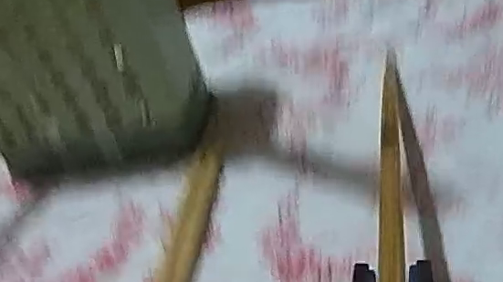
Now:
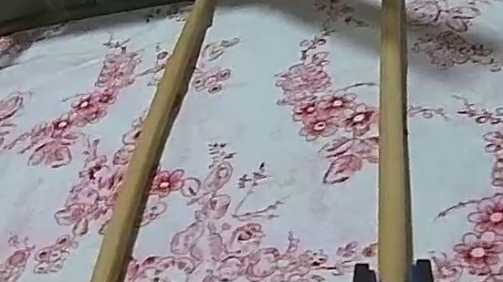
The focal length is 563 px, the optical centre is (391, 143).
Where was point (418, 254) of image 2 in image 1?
out of view
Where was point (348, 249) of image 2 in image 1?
out of view
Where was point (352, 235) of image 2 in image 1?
out of view
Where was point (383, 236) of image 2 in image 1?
out of view
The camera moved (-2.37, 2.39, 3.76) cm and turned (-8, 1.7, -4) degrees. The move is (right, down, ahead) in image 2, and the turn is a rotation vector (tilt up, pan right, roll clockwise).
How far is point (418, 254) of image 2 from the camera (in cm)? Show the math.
Same point in image 1: out of view, so can't triangulate
Depth by eye ≈ 13.8 cm
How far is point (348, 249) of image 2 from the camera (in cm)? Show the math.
Same point in image 1: out of view, so can't triangulate
Depth by eye ≈ 14.0 cm
